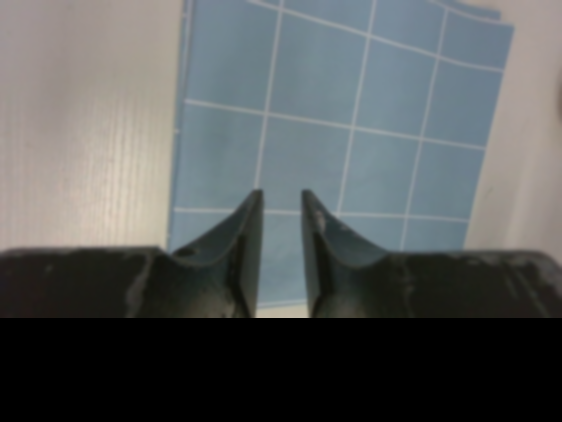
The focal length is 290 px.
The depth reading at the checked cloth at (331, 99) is 25.0 centimetres.
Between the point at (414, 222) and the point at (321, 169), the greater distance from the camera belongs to the point at (414, 222).
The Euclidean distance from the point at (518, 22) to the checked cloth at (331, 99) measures 24.2 centimetres.
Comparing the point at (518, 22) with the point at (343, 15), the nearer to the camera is the point at (343, 15).
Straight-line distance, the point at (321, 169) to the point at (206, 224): 10.9 centimetres.
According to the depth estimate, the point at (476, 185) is 32.0 centimetres from the camera.
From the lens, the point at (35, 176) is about 18.8 centimetres away.
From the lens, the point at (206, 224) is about 23.1 centimetres away.
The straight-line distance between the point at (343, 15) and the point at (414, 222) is 21.7 centimetres.
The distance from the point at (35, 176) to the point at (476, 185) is 40.4 centimetres.
